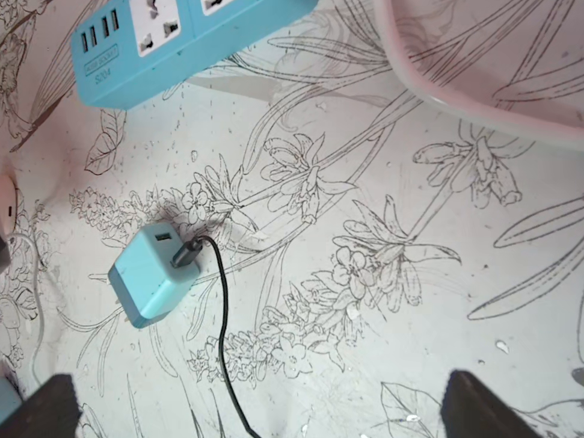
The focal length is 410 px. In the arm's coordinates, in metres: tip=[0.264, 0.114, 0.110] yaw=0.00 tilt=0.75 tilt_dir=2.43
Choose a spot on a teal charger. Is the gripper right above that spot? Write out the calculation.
Teal charger: pixel (154, 276)
Spot straight below the gripper: (396, 290)
Offset right in the image: about -0.126 m
Offset up in the image: about -0.007 m, ignoring height (the point only appears above the landing spot because of the viewpoint)
Image right, in the arm's axes = (cos(yaw), sin(yaw)) = (cos(0.00), sin(0.00)) = (1.000, 0.000)
Image up, in the arm's axes = (-sin(yaw), cos(yaw)) = (0.000, 1.000)
Move = offset right * image right + offset up * image up = -0.126 * (1.000, 0.000) + (-0.007) * (0.000, 1.000) = (-0.126, -0.007) m
Goal = tip + move = (0.264, 0.114) + (-0.126, -0.007) = (0.138, 0.107) m
Distance to move = sqrt((-0.126)^2 + (-0.007)^2) = 0.126 m
Lined up (within 0.02 m)? 0.126 >= 0.02, so no
